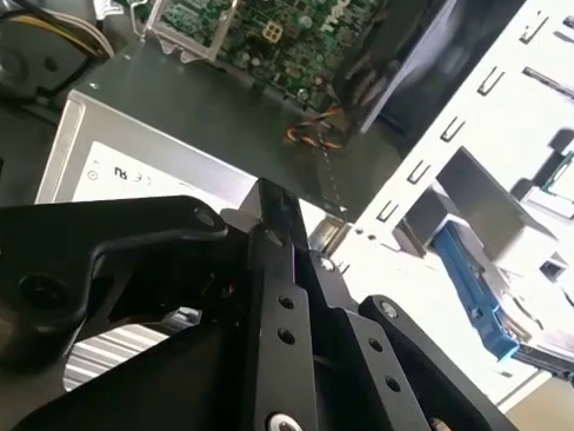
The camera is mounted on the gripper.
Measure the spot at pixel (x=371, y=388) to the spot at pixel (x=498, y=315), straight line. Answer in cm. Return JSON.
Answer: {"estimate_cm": 25.2}
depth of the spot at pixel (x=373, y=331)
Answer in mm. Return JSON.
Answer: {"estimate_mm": 98}
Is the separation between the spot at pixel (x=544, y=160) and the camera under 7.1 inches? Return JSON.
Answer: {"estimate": false}
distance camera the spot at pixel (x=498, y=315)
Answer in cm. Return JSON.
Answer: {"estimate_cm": 30.0}
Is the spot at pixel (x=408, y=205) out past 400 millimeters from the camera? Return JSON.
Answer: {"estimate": false}
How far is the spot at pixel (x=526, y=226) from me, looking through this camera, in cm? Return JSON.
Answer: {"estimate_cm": 25.9}
